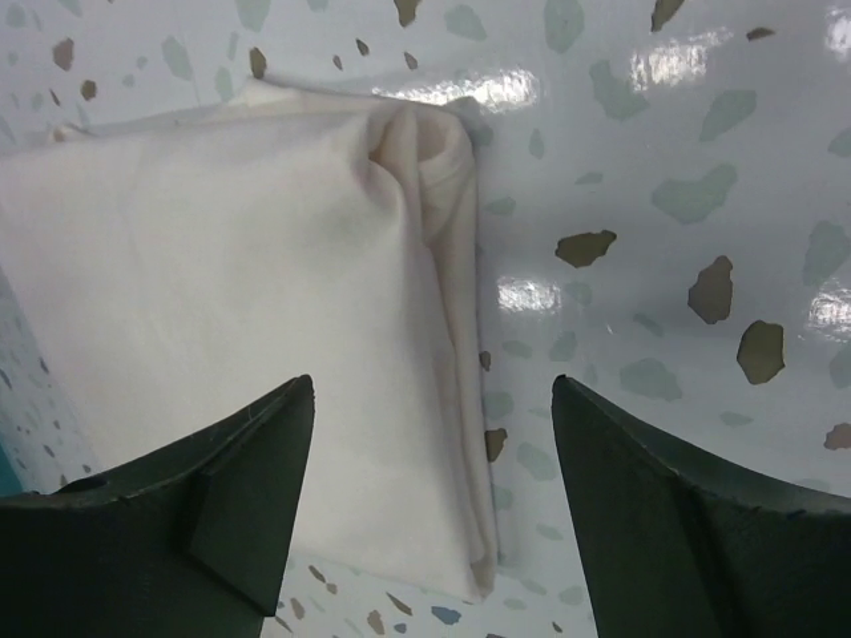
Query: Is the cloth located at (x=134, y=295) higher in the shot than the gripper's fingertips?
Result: Yes
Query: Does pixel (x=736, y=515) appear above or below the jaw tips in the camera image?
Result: Below
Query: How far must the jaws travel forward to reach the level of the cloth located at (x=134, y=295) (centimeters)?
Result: 10 centimeters
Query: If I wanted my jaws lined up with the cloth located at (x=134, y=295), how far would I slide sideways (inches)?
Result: Left by 6 inches
